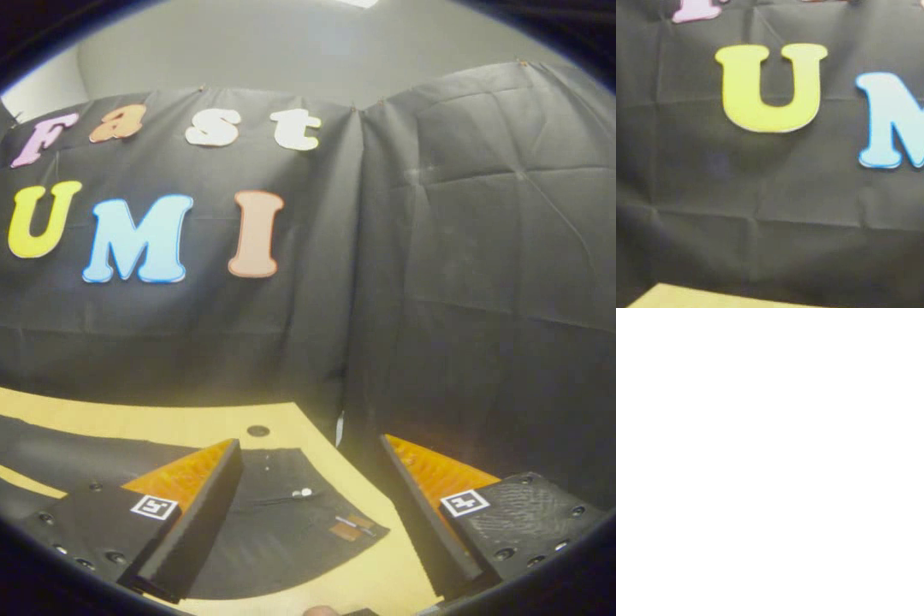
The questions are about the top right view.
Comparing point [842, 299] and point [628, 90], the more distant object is point [628, 90].
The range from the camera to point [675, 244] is 1.069 m.
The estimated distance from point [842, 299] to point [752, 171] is 0.524 m.
